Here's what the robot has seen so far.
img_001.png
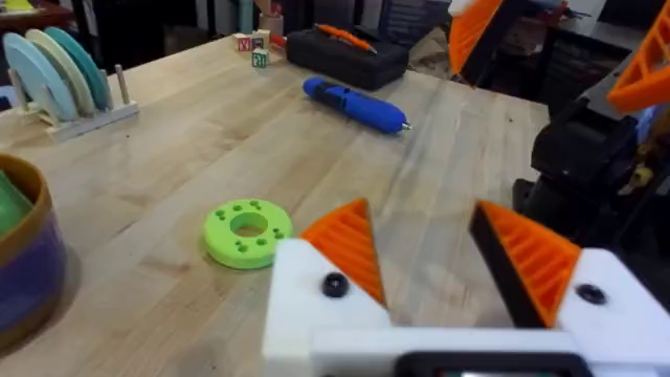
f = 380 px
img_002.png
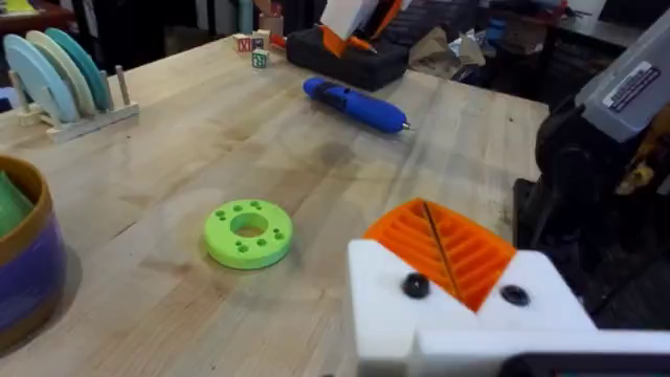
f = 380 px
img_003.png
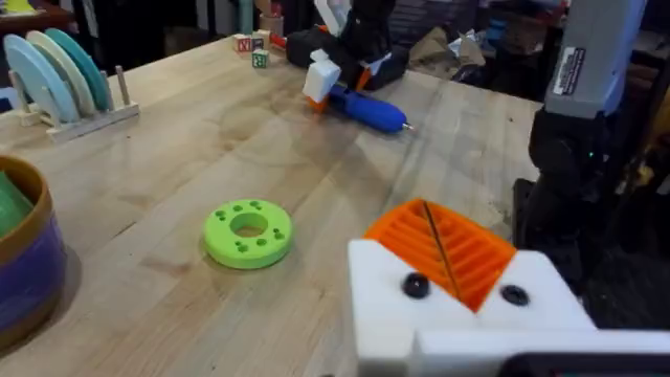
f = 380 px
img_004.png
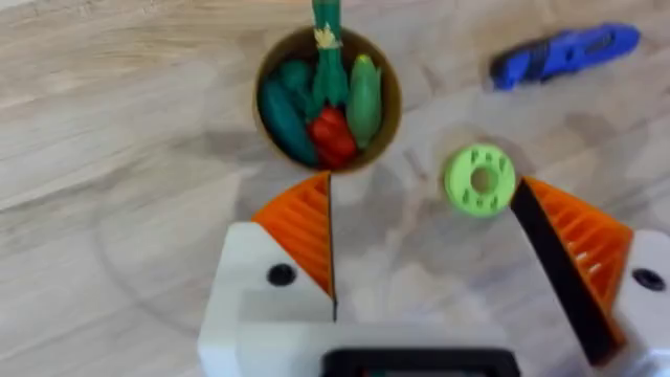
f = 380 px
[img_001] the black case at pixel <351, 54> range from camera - 30.3 inches.
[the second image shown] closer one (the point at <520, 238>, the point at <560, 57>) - The point at <520, 238>.
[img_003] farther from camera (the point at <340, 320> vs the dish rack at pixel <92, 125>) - The dish rack at pixel <92, 125>.
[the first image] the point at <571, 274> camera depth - 4.5 inches.
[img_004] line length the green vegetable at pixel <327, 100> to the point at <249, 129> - 4.1 inches.
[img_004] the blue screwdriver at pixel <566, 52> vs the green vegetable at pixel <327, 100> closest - The green vegetable.
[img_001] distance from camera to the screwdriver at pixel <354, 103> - 25.1 inches.
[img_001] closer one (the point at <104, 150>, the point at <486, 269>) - The point at <486, 269>.
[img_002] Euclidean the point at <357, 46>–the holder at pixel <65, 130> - 22.4 inches.
